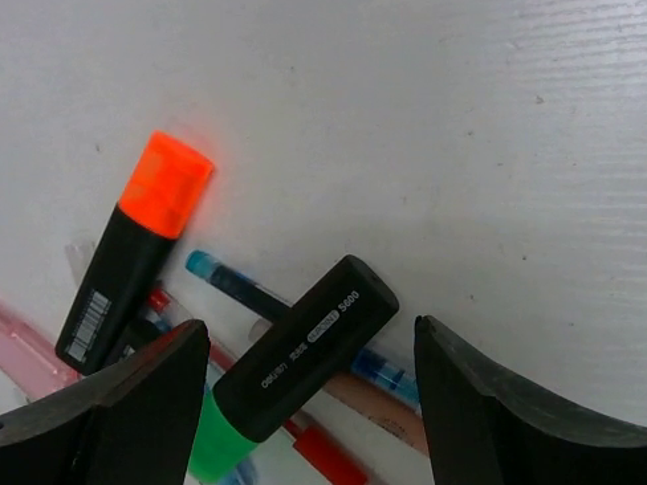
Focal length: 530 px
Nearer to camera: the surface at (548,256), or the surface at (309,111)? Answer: surface at (548,256)
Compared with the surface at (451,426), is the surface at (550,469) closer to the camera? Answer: yes
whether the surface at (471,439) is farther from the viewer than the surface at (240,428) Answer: no
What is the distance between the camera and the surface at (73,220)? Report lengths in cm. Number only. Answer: 23.4
